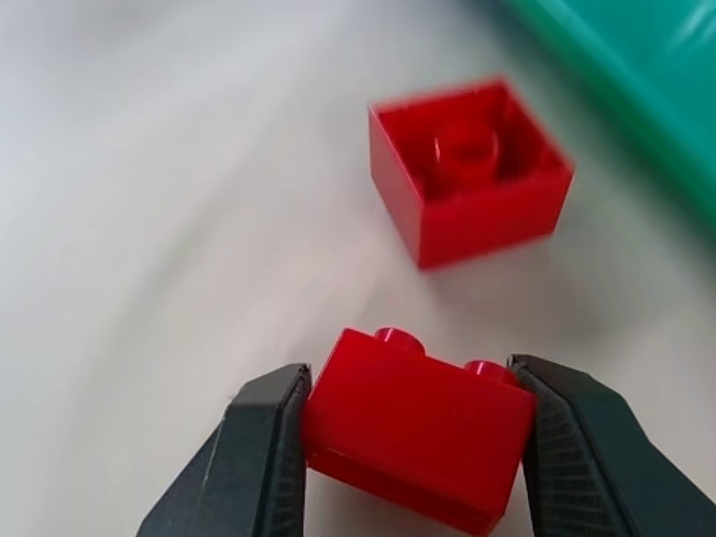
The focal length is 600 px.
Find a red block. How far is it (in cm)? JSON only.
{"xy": [472, 181], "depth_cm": 12.6}
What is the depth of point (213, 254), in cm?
14.6
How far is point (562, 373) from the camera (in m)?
0.090
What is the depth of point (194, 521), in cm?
6.3
